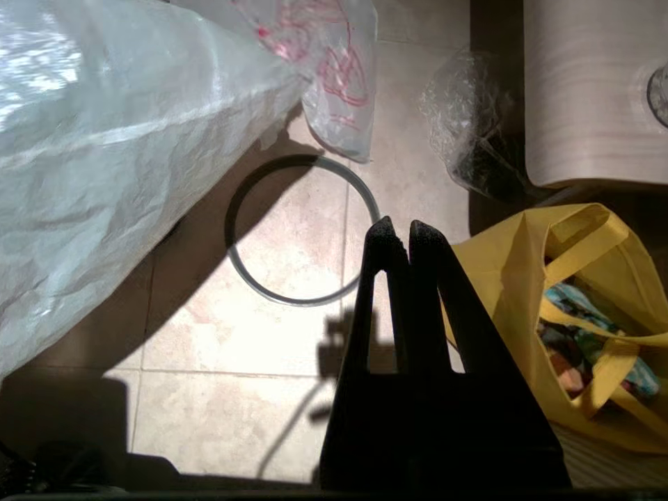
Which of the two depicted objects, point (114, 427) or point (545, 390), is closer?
point (545, 390)

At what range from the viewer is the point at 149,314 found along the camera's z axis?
71.9cm

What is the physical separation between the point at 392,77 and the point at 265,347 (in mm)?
513

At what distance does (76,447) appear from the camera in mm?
673

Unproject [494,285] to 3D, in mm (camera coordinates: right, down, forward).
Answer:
(211, 46, 575)

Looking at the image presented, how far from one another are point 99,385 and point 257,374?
232mm

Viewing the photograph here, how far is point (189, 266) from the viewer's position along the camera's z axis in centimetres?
73.0

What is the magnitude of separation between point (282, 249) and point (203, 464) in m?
0.35

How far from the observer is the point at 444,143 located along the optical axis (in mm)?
768

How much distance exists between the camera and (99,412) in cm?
69.7

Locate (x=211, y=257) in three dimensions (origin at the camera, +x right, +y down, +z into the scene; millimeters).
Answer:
(-193, 11, 733)

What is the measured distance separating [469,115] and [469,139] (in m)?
0.04

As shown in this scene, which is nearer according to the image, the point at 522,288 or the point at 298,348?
the point at 522,288

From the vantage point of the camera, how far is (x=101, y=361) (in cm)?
70.7

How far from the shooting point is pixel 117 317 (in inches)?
28.20

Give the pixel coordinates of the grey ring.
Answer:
(287, 300)

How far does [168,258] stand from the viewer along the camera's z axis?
2.399 feet
